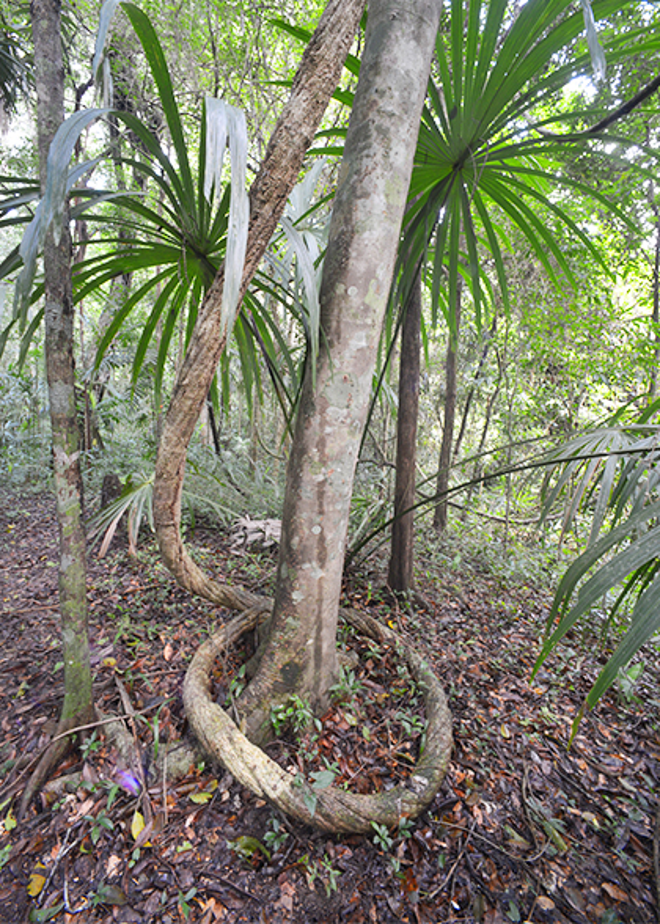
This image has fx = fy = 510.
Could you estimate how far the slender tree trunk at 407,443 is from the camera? 265 cm.
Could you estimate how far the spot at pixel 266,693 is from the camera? 188 cm.
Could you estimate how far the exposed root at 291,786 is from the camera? 162 cm.
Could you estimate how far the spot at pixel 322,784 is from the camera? 162 cm.
